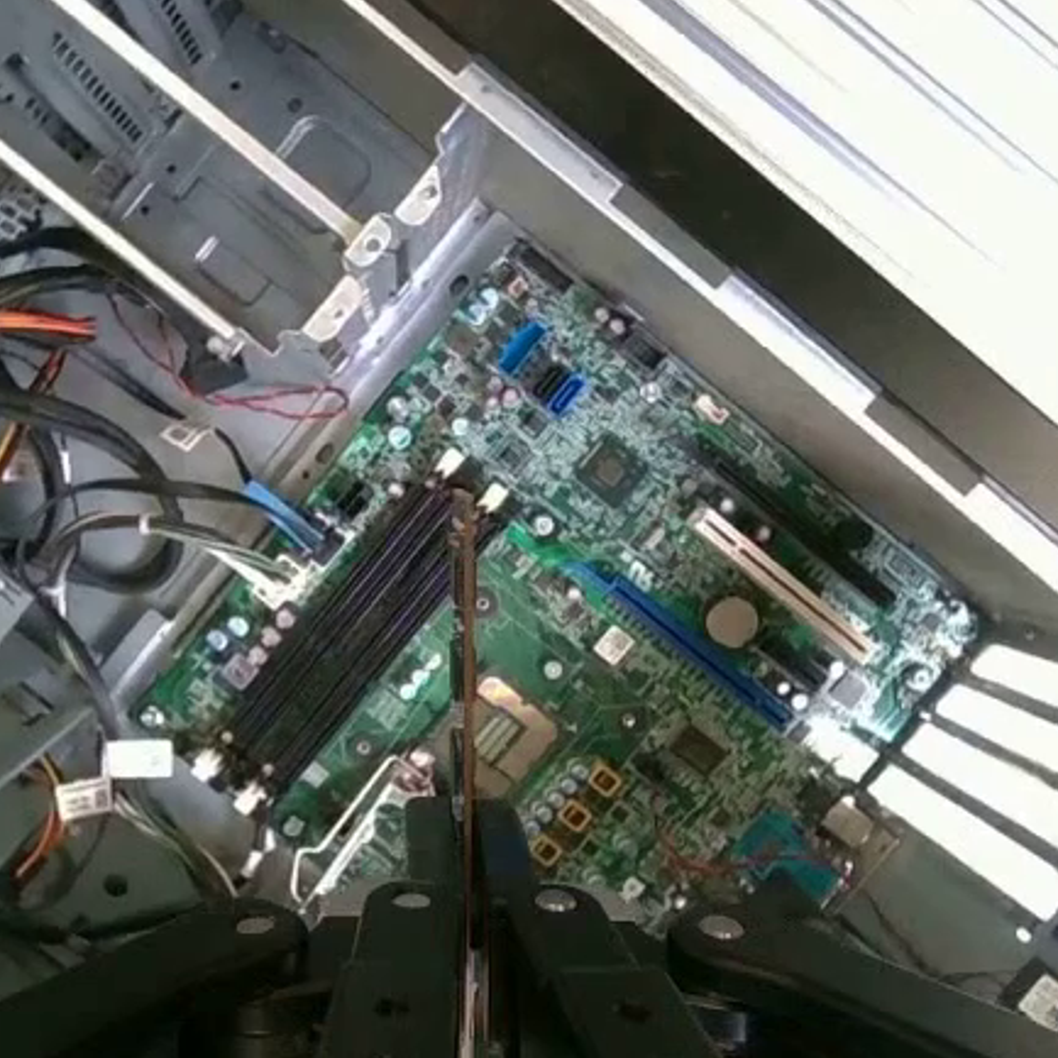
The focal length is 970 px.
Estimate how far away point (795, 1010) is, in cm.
9.8
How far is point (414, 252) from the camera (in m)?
0.318
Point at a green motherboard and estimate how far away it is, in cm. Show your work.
Location: (692, 609)
Edges: (331, 472), (839, 878)
Span in pixels = sqrt((839 - 331)^2 + (878 - 472)^2) = 650 px
Real span ≈ 24.7 cm
Distance = focal length * real span / span in pixels = 970 * 24.7 / 650 = 36.9 cm
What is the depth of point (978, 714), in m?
0.358
